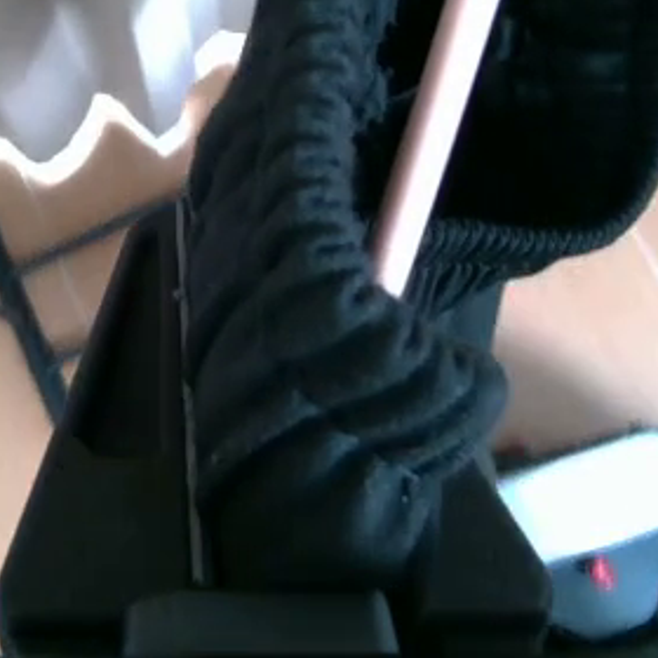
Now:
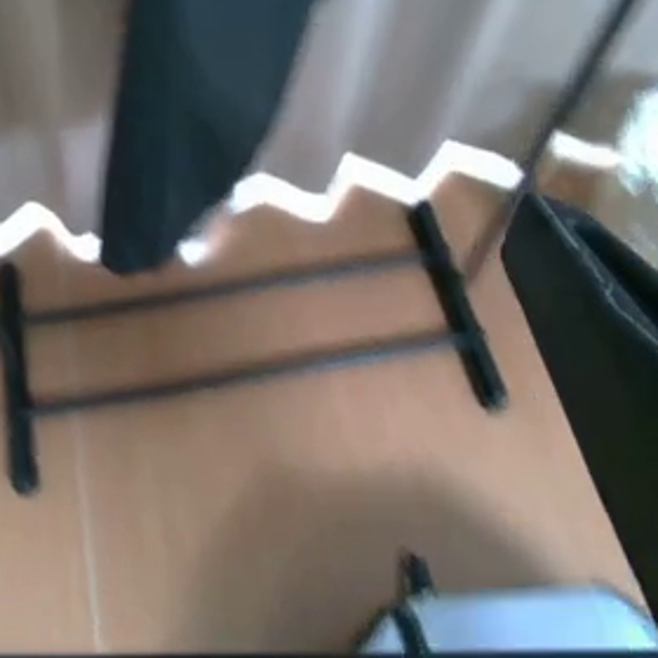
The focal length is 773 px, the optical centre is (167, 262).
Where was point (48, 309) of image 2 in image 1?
[37, 249]
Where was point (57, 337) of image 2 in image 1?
[53, 276]
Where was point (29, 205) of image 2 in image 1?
out of view
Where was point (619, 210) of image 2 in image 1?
hidden
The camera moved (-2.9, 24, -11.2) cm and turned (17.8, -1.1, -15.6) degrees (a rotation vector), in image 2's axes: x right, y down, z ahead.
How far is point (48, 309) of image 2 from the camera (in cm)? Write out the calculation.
Same point in image 1: (37, 249)
Lens distortion: small
With the camera's turn undone = (37, 249) rotated by (-17.8, 1.1, 15.6) degrees = (23, 458)
Parallax in y = 458 - 309 = 149 px
Pixels from centre = 458 - 262 = 196 px
Depth = (focal length · move down - pixels from centre · move ahead) / parallax = (773 · 24 - 196 · (-11.2)) / 149 = (18552 - (-2195.2)) / 149 = 20747.2 / 149 = 139.2 cm
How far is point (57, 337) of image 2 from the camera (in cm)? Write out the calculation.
Same point in image 1: (53, 276)
Lens distortion: small
With the camera's turn undone = (53, 276) rotated by (-17.8, 1.1, 15.6) degrees = (30, 490)
Parallax in y = 490 - 337 = 153 px
Pixels from centre = 490 - 262 = 228 px
Depth = (focal length · move down - pixels from centre · move ahead) / parallax = (773 · 24 - 228 · (-11.2)) / 153 = (18552 - (-2553.6)) / 153 = 21105.6 / 153 = 137.9 cm
